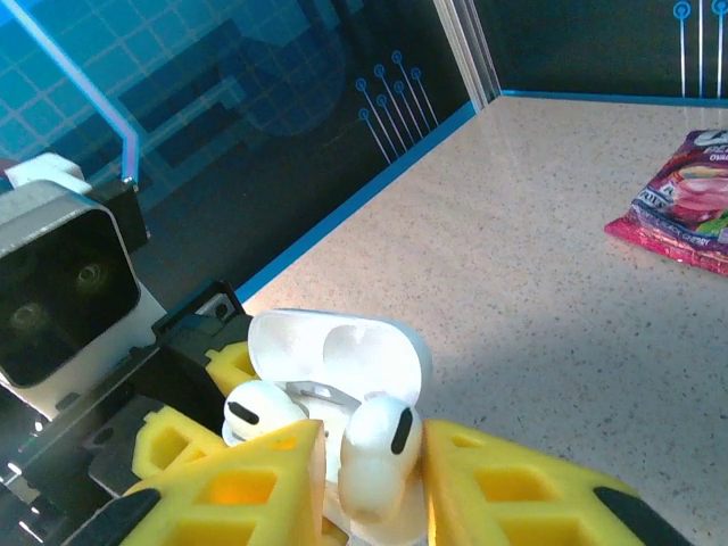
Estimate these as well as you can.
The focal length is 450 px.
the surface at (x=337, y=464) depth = 9.9 cm
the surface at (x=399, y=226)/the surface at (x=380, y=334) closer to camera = the surface at (x=380, y=334)
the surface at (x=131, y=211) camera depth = 13.8 cm
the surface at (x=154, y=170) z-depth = 58.9 cm
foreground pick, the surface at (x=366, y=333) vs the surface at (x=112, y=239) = the surface at (x=366, y=333)
